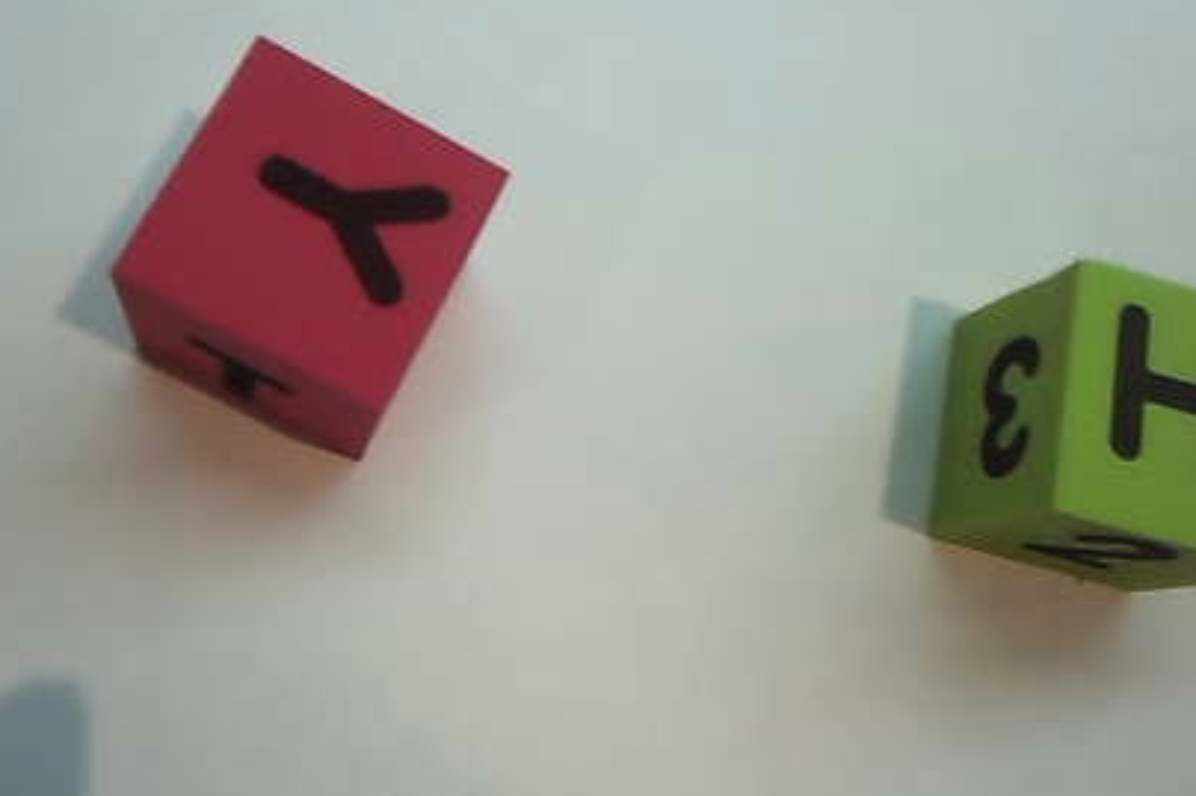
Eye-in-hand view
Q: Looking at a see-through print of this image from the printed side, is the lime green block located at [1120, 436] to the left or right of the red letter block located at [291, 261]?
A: right
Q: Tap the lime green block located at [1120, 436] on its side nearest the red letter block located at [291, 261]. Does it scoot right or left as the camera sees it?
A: right
